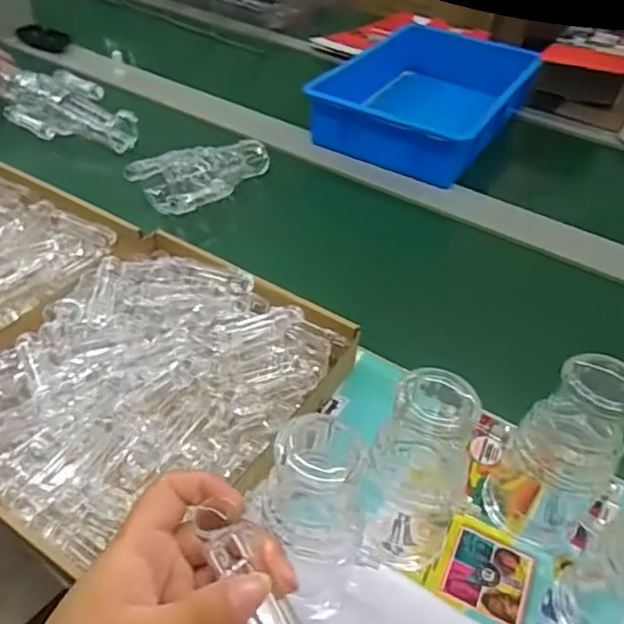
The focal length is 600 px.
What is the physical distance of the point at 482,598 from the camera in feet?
1.515

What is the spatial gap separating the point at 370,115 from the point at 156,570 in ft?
2.507

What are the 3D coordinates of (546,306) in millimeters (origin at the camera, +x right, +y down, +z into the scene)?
(367, -8, 936)

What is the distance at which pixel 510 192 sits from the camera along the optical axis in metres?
1.266

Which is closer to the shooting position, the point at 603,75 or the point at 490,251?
the point at 490,251

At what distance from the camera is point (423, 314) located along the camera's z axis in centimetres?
103.8

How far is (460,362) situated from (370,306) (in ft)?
0.601

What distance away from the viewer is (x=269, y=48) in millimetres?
1351

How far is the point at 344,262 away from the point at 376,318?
114mm

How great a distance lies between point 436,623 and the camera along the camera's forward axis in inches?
17.50

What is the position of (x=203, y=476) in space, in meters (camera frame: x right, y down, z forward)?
(-0.051, 0.076, 0.278)

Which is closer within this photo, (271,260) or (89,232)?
(89,232)

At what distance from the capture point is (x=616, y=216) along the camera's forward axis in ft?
3.720

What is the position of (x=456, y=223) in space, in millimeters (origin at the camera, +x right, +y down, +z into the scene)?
(236, -145, 979)

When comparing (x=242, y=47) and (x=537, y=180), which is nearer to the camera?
(x=537, y=180)

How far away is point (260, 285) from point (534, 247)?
0.512 metres

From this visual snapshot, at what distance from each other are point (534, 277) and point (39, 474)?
0.758m

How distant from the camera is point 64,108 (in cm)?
93.5

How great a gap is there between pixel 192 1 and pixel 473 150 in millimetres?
835

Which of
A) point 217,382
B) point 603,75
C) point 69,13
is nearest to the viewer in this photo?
point 217,382

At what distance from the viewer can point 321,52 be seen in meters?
1.303

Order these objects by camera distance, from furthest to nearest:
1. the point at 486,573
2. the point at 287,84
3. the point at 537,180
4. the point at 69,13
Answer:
1. the point at 69,13
2. the point at 287,84
3. the point at 537,180
4. the point at 486,573

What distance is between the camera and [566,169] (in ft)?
3.894
